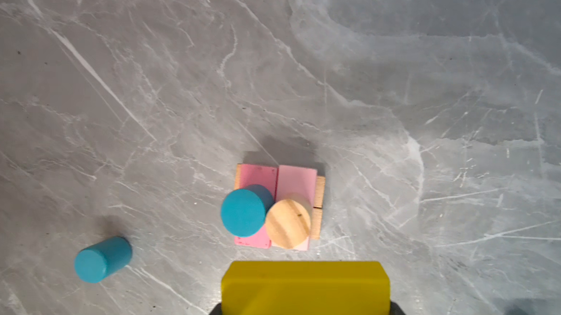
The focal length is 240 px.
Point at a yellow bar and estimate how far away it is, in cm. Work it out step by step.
Location: (301, 310)
Opposite edges: (222, 310), (389, 310)
Size in pixels = 389 - 222 = 167 px
Actual size ≈ 6.0 cm
Distance from the camera = focal length · actual size / size in pixels = 240 · 6.0 / 167 = 8.6 cm
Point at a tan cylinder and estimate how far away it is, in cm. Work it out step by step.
Location: (289, 216)
Opposite edges: (277, 202), (303, 241)
Size in pixels = √((303 - 277)² + (241 - 202)²) = 47 px
Actual size ≈ 2.9 cm
Distance from the camera = focal length · actual size / size in pixels = 240 · 2.9 / 47 = 14.8 cm
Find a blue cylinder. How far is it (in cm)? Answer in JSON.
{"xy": [104, 258], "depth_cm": 20.2}
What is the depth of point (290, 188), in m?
0.185
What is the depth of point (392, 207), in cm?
21.0
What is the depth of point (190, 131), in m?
0.218
